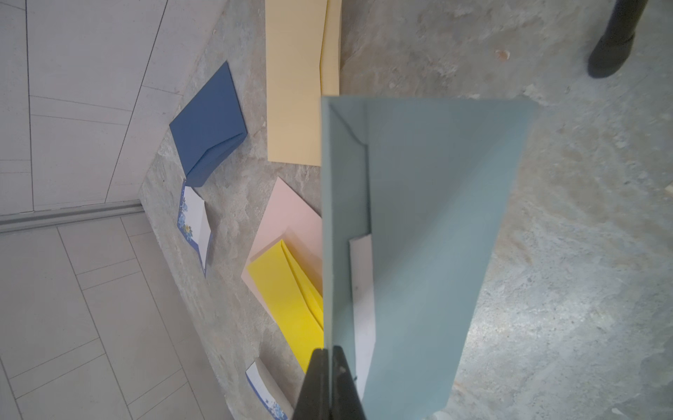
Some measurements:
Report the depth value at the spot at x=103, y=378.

536 mm

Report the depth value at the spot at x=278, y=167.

364 mm

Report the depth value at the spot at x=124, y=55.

348 mm

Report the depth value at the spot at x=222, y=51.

379 mm

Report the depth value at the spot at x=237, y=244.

463 mm

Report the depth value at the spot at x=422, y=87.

237 mm

